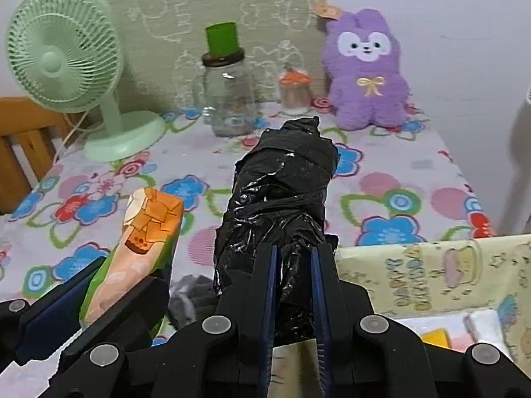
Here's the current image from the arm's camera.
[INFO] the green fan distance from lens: 42.3 cm
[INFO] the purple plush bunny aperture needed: 11.8 cm
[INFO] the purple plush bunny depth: 57.0 cm
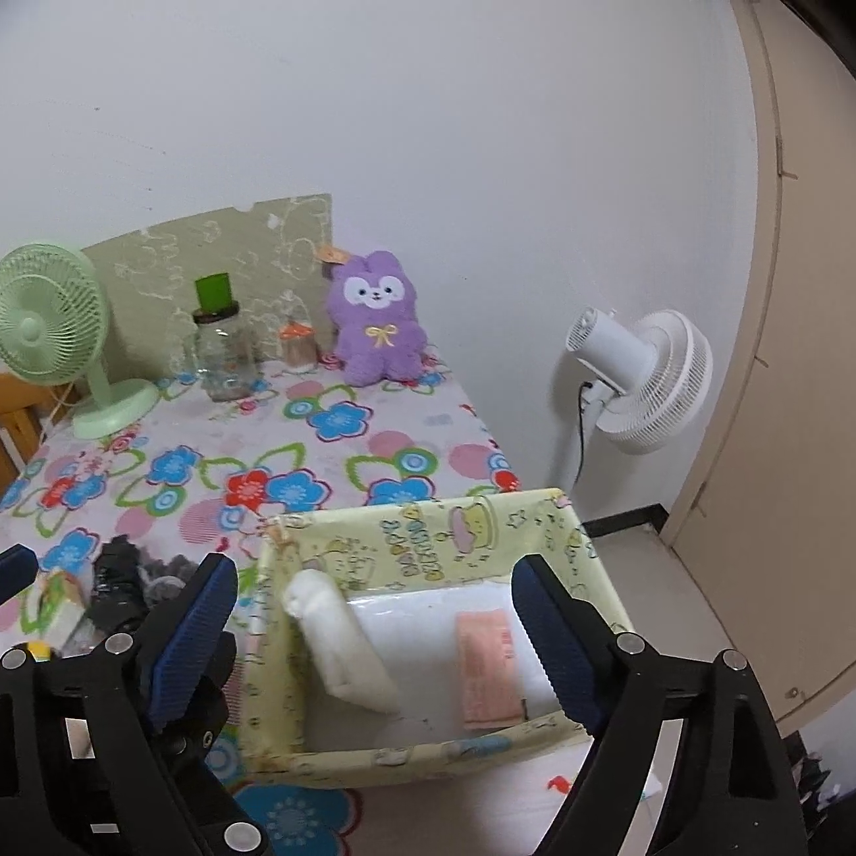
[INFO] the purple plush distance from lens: 56.6 cm
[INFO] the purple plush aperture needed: 11.9 cm
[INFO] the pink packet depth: 24.3 cm
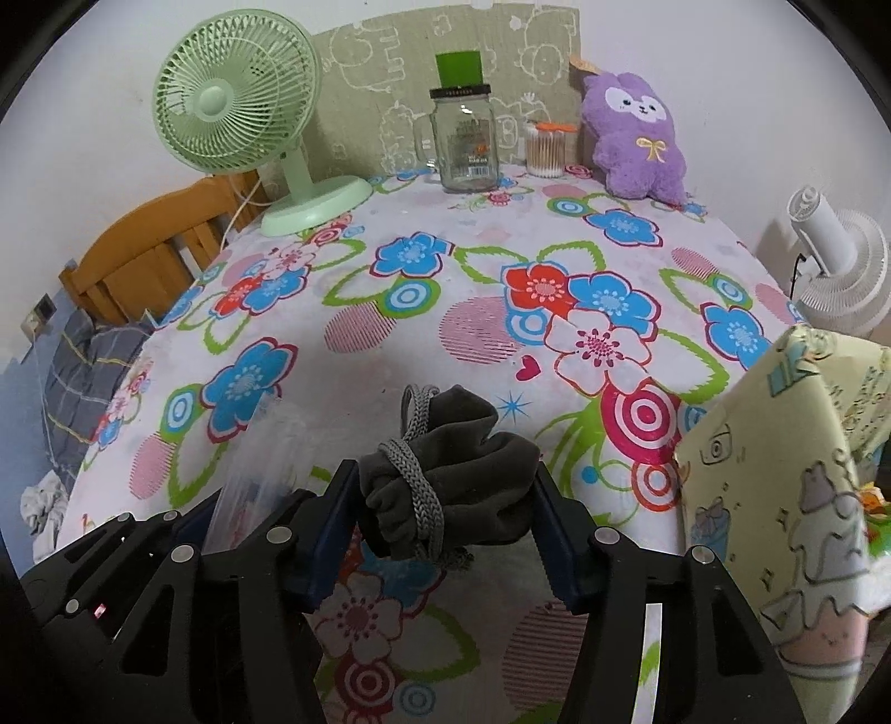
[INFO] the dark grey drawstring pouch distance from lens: 9.3 cm
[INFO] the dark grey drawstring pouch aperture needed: 5.3 cm
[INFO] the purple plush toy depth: 29.7 cm
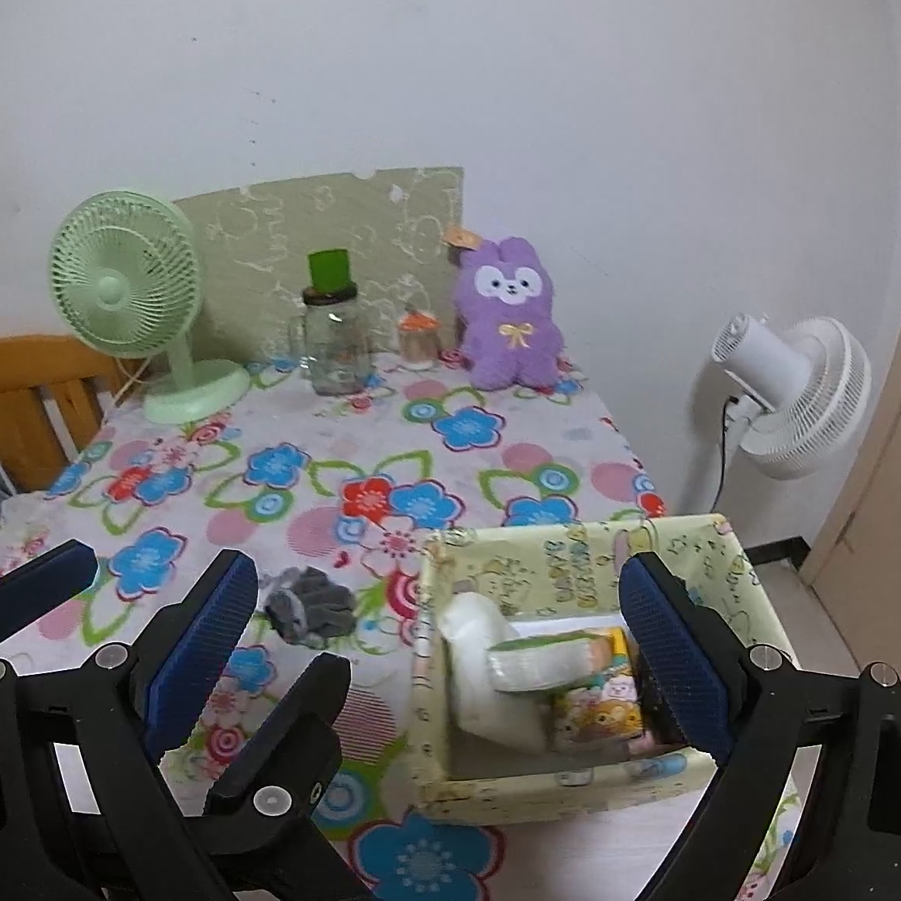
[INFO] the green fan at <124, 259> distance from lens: 42.0 cm
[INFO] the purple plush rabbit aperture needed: 11.7 cm
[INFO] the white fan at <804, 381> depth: 58.0 cm
